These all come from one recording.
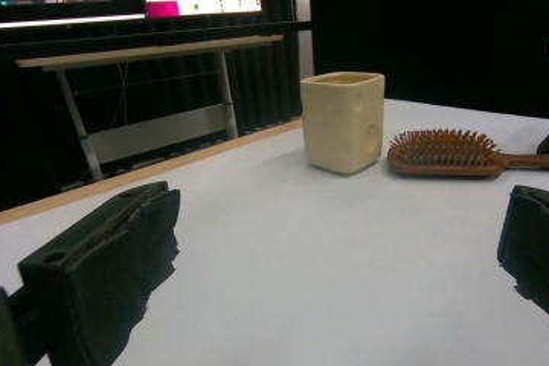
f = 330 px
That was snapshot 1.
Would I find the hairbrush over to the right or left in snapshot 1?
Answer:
right
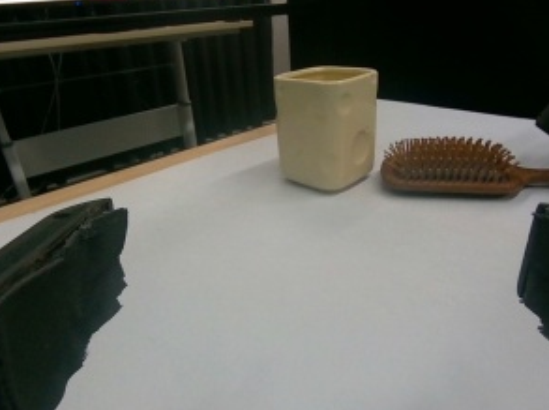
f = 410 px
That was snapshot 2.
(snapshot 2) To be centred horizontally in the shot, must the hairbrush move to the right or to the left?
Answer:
left
